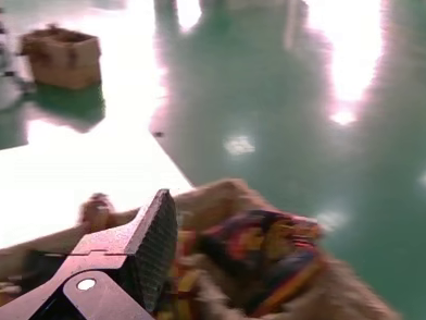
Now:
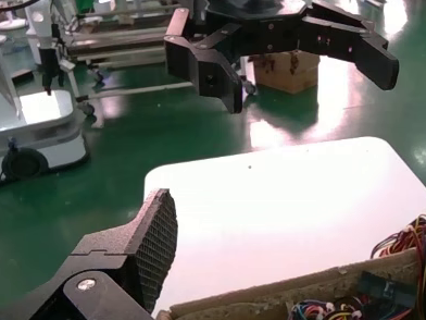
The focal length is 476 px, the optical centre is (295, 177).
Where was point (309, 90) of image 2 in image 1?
[93, 86]
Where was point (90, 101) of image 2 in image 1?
out of view
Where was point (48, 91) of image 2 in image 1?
out of view
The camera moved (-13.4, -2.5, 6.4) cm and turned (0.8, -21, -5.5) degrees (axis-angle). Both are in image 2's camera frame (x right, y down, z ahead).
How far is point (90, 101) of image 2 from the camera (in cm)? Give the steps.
Match in image 1: out of view, so can't triangulate
Depth ≈ 305.8 cm
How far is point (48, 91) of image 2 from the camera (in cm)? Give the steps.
Match in image 1: out of view, so can't triangulate
Depth ≈ 232.9 cm
